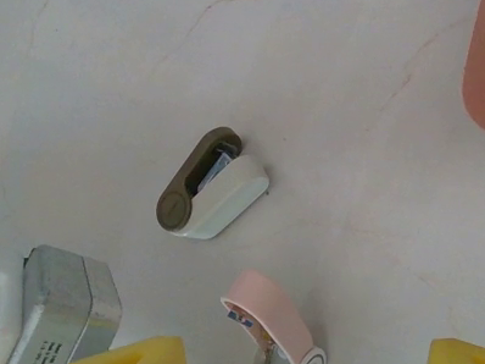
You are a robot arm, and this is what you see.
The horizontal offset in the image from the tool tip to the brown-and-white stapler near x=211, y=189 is 5.1 cm to the left.
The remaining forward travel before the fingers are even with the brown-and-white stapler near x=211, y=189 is 16.4 cm.
